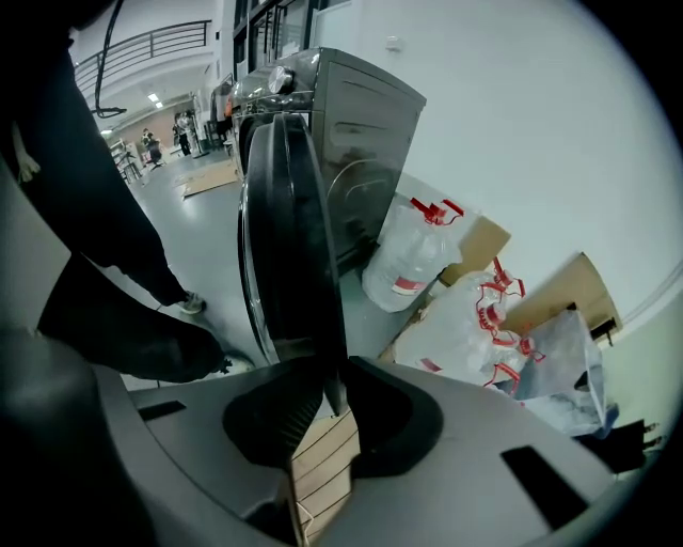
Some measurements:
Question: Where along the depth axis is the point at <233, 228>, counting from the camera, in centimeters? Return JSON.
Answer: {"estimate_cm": 105.0}

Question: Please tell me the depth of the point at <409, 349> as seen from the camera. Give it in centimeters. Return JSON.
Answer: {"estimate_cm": 61.0}

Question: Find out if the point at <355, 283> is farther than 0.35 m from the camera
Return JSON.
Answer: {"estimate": true}

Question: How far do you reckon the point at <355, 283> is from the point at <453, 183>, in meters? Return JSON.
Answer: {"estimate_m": 0.766}

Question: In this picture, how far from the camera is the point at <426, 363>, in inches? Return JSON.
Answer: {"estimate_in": 20.2}

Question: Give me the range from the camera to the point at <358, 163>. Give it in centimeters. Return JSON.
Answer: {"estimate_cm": 39.9}

